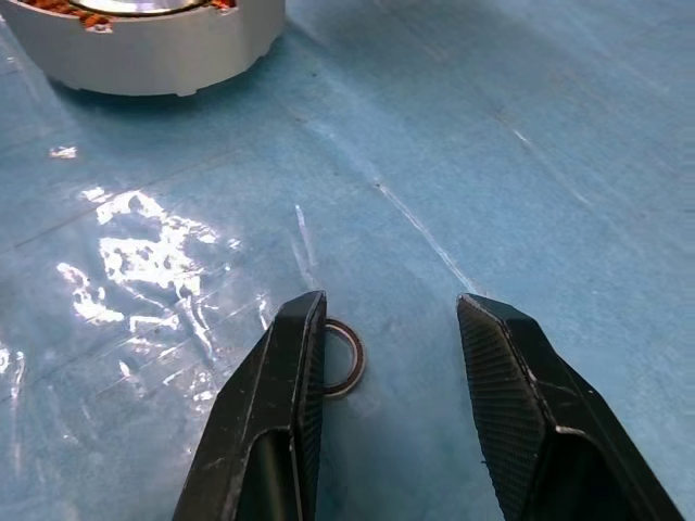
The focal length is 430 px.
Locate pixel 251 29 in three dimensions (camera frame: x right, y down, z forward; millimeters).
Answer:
(-29, -75, 135)

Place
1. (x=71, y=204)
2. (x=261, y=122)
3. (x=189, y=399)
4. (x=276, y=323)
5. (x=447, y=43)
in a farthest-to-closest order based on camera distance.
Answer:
(x=447, y=43)
(x=261, y=122)
(x=71, y=204)
(x=189, y=399)
(x=276, y=323)

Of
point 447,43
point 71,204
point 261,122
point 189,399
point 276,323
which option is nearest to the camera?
point 276,323

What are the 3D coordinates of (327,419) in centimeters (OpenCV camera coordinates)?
(-0.4, 3.6, 10.0)

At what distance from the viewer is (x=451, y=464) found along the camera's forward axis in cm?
9.7

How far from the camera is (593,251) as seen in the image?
0.13 meters

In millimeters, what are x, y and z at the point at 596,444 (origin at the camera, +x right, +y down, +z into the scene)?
(35, 25, 58)

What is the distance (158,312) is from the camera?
110 mm

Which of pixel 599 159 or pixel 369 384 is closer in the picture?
pixel 369 384

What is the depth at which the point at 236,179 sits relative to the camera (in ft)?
0.44

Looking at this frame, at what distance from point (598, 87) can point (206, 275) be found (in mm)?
174

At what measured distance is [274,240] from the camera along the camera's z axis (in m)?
0.12

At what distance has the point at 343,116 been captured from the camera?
151 mm

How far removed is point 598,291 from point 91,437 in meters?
0.14

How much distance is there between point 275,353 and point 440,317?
2.26 inches

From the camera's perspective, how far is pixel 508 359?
7.2 cm

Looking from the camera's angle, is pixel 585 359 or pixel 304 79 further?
pixel 304 79

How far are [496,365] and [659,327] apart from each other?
0.247 ft

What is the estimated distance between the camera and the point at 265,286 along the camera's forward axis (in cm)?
11.6

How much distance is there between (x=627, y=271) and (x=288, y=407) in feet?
0.38

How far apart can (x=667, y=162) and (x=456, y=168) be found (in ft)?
0.27

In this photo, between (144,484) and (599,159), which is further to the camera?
(599,159)

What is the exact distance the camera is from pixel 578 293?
0.12 m
